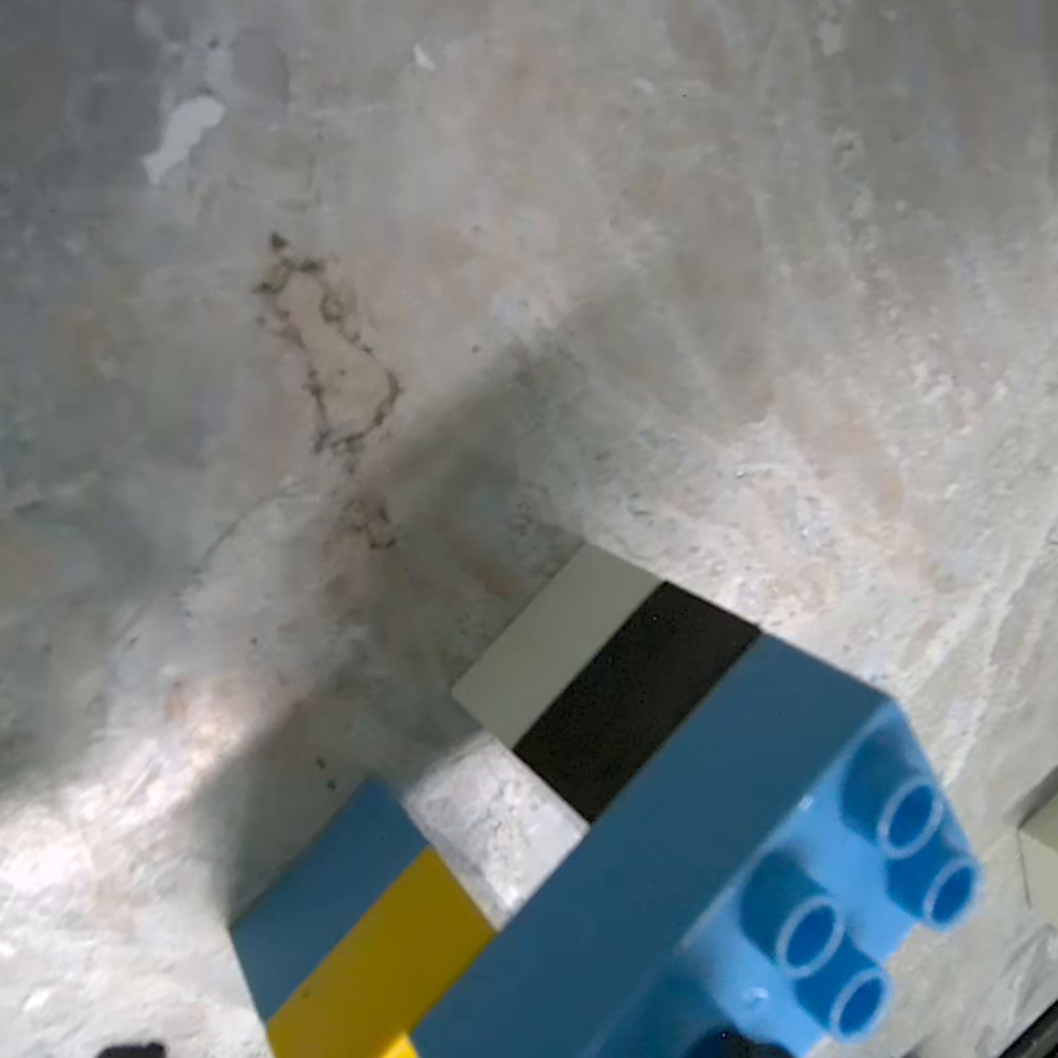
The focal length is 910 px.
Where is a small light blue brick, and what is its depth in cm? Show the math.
Pixel: (736, 901)
Edge pixels: (580, 844), (812, 1047)
Apparent size = √((812 - 580)² + (1047 - 844)²) = 308 px
Actual size ≈ 3.4 cm
Depth = focal length × actual size / apparent size = 910 × 3.4 / 308 = 10.0 cm
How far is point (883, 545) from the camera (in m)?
0.175
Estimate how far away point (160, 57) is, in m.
0.101
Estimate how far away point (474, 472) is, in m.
0.133
